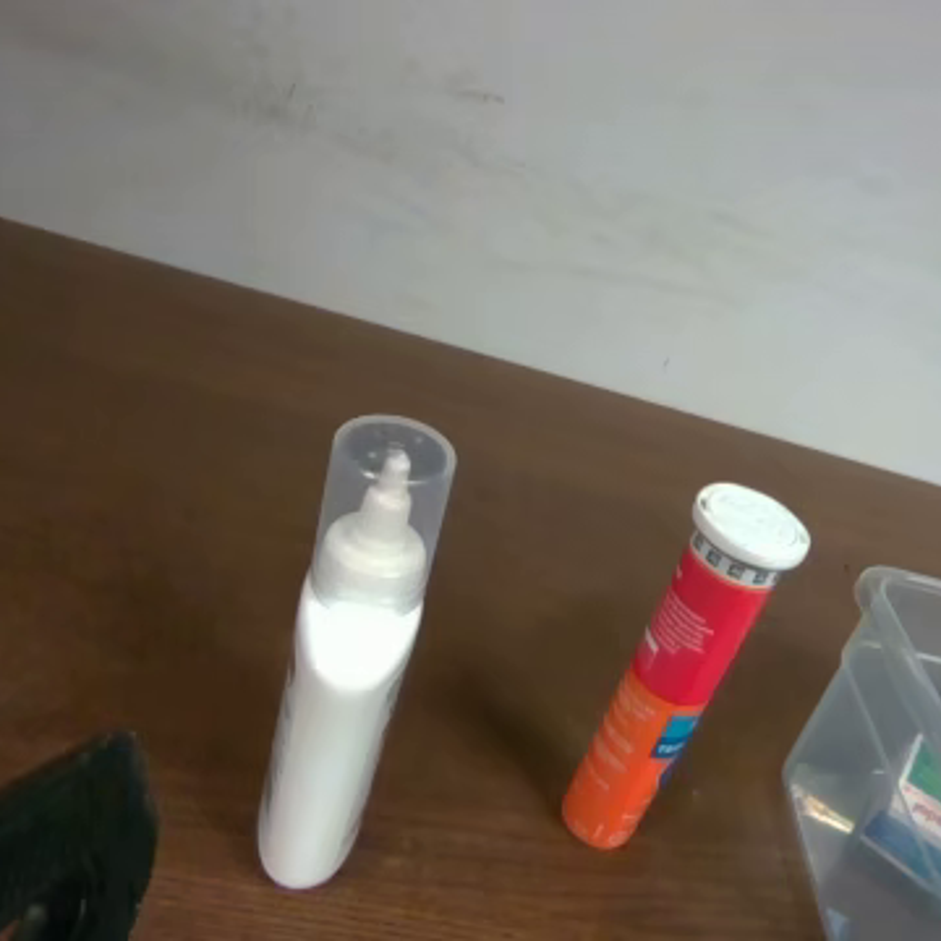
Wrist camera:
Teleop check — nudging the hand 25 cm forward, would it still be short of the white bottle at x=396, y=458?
No.
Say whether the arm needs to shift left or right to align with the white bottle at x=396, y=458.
left
